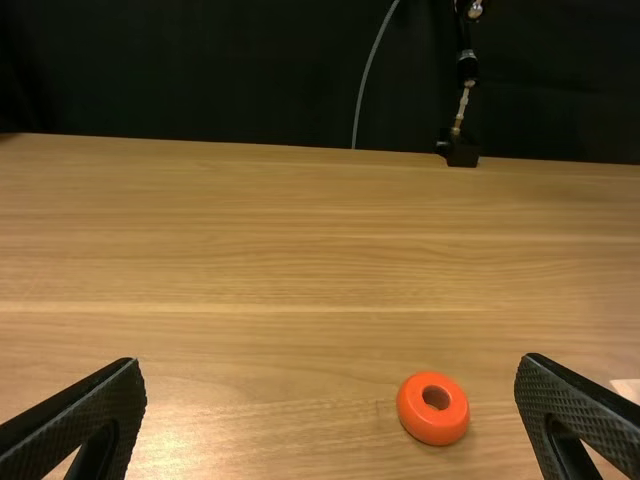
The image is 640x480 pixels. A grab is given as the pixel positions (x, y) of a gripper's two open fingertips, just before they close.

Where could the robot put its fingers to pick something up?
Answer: [[381, 388], [482, 444]]

